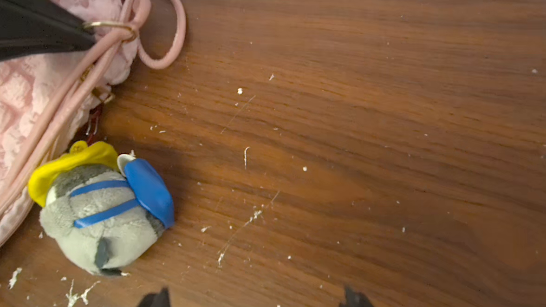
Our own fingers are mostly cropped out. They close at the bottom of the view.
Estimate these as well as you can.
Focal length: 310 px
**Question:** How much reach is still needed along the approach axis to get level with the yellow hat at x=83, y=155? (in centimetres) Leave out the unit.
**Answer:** 11.6

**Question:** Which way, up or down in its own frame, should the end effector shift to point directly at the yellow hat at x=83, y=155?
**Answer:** down

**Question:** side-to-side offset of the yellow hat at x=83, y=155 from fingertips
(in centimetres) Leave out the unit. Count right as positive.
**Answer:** -10.8

